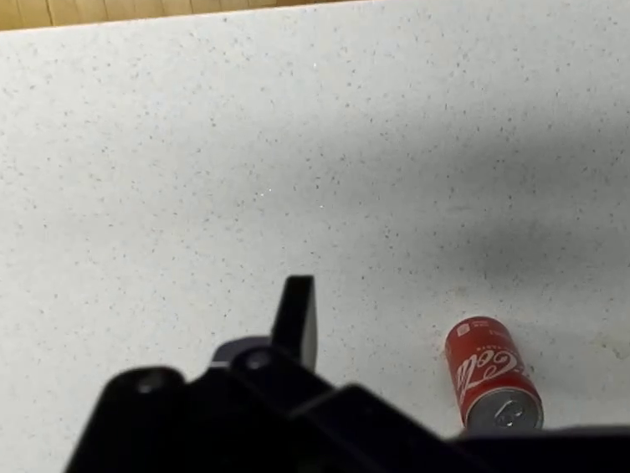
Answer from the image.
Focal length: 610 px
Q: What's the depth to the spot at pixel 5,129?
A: Approximately 47.6 centimeters
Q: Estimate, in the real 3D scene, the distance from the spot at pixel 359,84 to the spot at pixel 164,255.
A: Approximately 20.7 centimeters
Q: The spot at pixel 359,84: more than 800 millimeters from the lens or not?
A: No
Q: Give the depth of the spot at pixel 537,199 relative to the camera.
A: Approximately 46.3 centimeters
